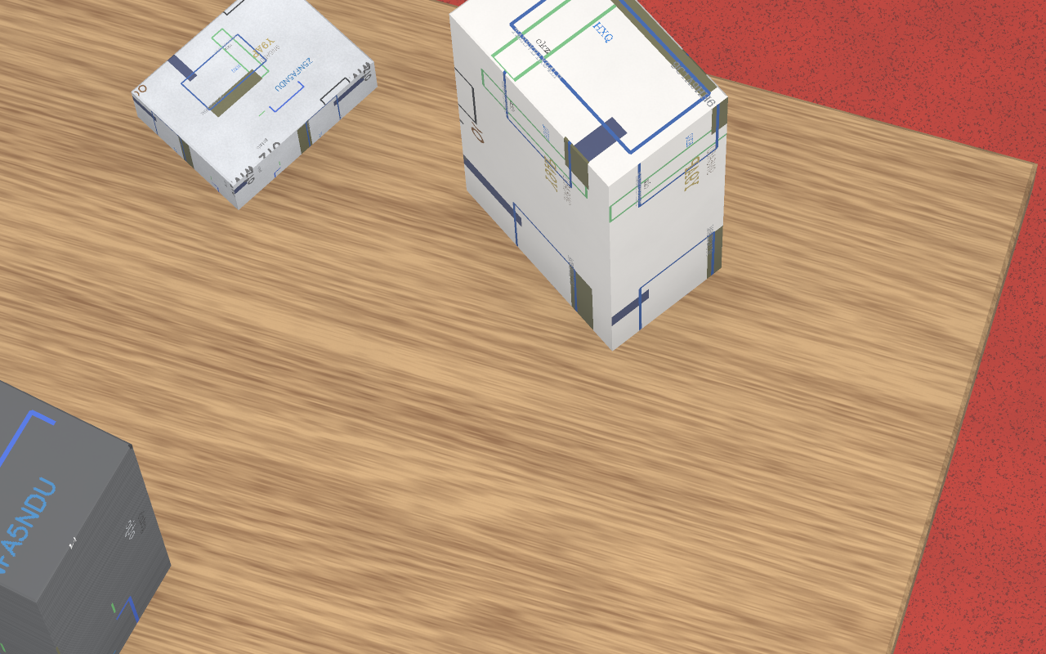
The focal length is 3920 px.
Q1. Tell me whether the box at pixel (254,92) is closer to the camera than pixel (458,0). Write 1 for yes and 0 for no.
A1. 1

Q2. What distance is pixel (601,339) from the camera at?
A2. 5.6 ft.

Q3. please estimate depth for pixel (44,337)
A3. 5.6 ft.

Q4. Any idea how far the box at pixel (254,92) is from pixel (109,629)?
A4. 0.8 ft.

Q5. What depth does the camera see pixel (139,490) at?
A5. 5.2 ft.

